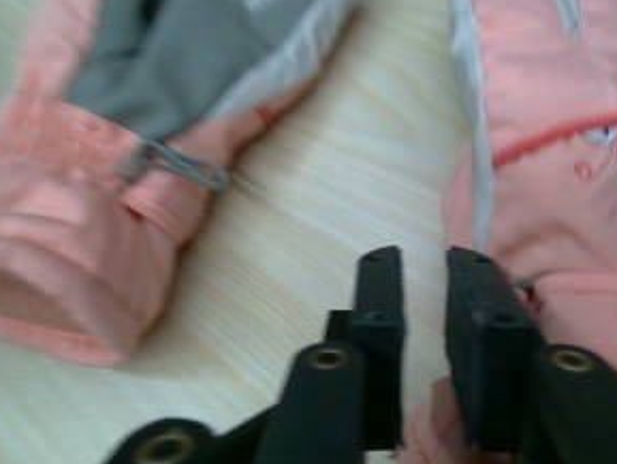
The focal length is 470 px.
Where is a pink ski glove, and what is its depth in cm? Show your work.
Location: (163, 73)
Opposite edges: (22, 67), (207, 190)
Span in pixels = √((207 − 22)² + (190 − 67)²) = 222 px
Physical span ≈ 7.5 cm
Depth = focal length × physical span / span in pixels = 470 × 7.5 / 222 = 15.9 cm
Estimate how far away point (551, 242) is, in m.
0.10
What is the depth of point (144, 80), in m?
0.15
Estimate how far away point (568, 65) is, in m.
0.13
